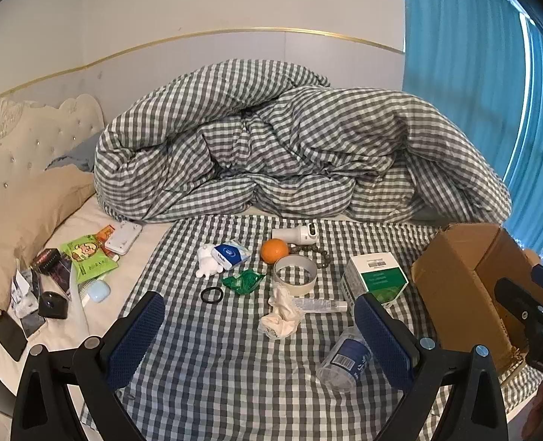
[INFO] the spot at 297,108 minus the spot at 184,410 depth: 27 centimetres
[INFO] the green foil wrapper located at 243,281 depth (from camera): 40 centimetres
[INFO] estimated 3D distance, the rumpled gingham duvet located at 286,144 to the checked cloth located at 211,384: 50 centimetres
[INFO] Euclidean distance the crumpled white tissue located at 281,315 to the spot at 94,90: 178 centimetres
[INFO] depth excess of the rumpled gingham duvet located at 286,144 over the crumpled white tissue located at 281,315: 19 centimetres
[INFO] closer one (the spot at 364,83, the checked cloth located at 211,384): the checked cloth located at 211,384
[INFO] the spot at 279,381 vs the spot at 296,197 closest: the spot at 279,381
